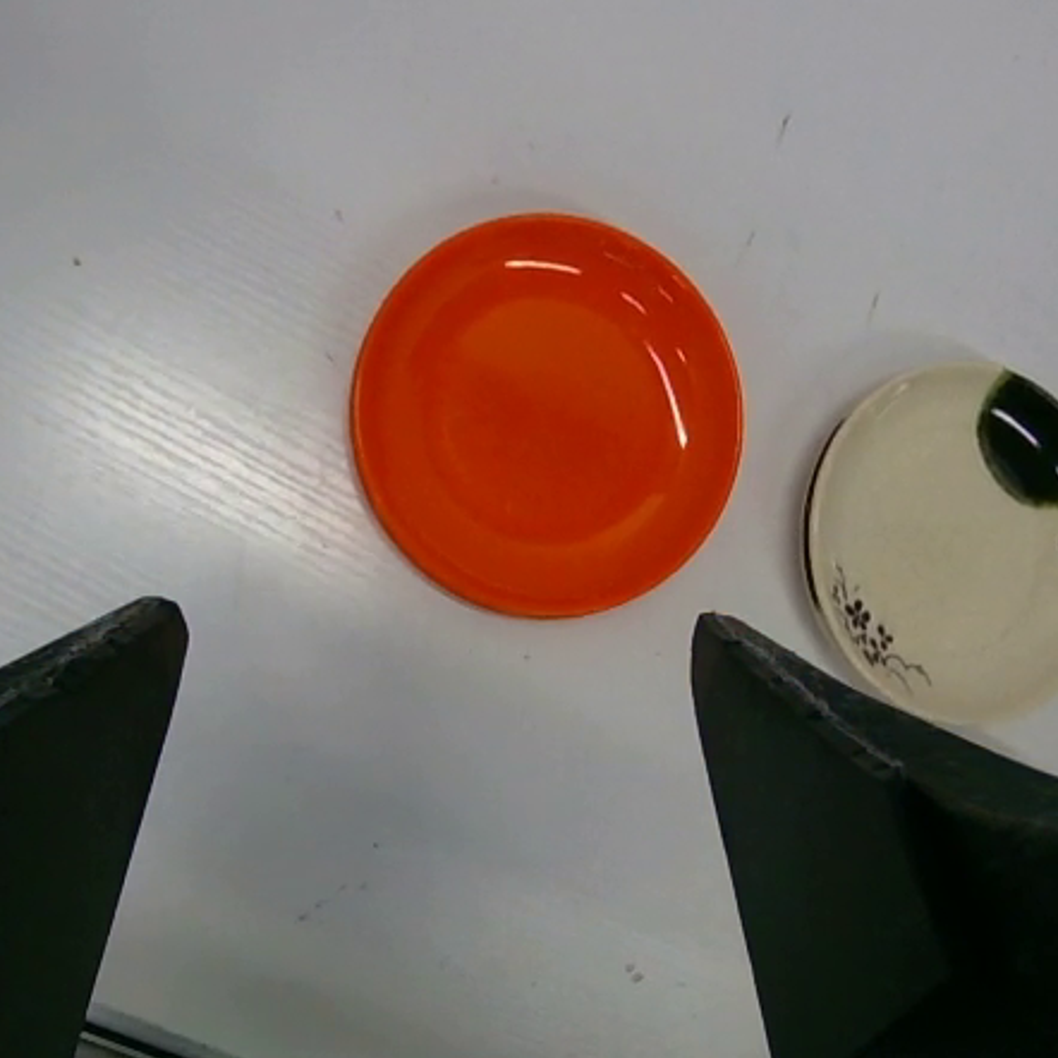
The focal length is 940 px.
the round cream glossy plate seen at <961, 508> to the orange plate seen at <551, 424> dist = 18.7 cm
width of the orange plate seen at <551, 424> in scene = 15.2 cm
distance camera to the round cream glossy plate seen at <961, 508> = 40.4 cm
